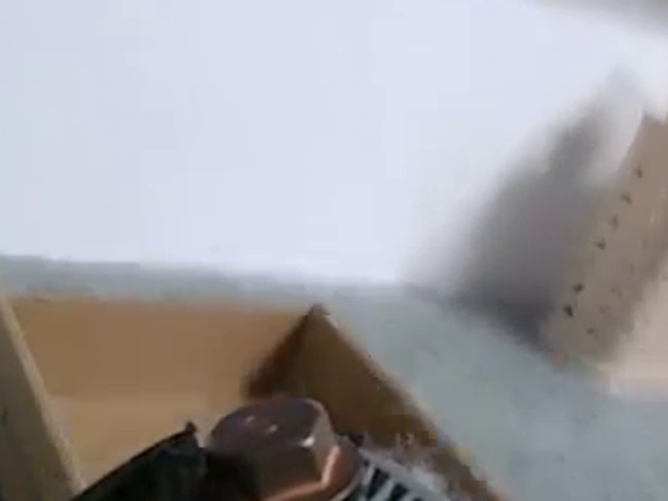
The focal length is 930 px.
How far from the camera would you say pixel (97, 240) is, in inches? roughly 19.5 in
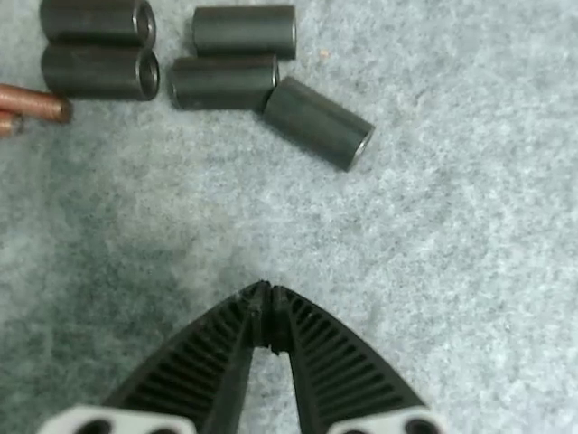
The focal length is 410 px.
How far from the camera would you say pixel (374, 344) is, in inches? roughly 5.1 in
